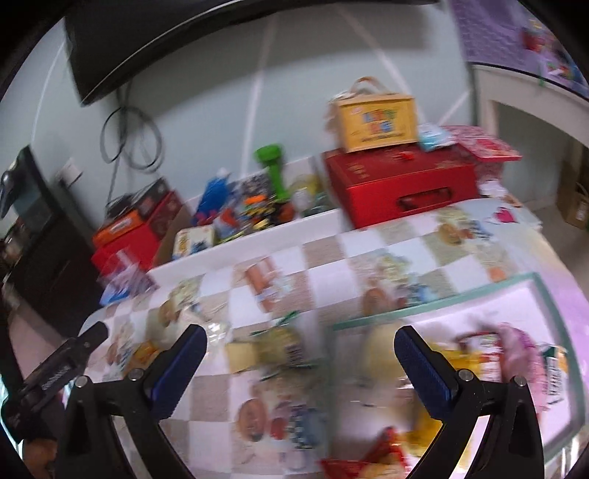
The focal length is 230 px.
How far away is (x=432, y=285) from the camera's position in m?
0.259

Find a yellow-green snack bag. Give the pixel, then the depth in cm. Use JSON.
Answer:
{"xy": [274, 349], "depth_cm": 24.2}

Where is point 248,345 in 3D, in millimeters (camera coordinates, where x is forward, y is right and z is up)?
(252, -59, -103)

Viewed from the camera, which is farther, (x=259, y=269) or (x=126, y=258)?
(x=126, y=258)

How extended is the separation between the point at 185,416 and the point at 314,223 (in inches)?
14.01

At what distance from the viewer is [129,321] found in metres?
0.350

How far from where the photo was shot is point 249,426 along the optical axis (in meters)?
0.197

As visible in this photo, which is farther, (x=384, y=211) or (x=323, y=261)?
(x=384, y=211)

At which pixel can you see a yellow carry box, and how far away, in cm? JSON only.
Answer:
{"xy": [375, 122], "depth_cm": 44.8}

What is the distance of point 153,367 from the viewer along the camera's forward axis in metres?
0.066

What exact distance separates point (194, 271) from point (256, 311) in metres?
0.180

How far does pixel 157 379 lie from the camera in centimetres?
6.0

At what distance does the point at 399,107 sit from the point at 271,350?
575 mm

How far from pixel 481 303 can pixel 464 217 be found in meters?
0.175

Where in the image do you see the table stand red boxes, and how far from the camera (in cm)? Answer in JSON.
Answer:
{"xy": [401, 184], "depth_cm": 39.7}

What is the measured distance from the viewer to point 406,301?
0.848ft

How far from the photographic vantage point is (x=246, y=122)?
0.512 meters

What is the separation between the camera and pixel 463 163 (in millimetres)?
385

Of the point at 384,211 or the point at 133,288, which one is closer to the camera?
the point at 384,211

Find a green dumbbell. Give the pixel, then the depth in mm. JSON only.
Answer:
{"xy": [272, 165], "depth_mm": 561}

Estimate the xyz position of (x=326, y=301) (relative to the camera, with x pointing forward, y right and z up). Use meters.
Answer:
(0.293, 0.036, -0.055)
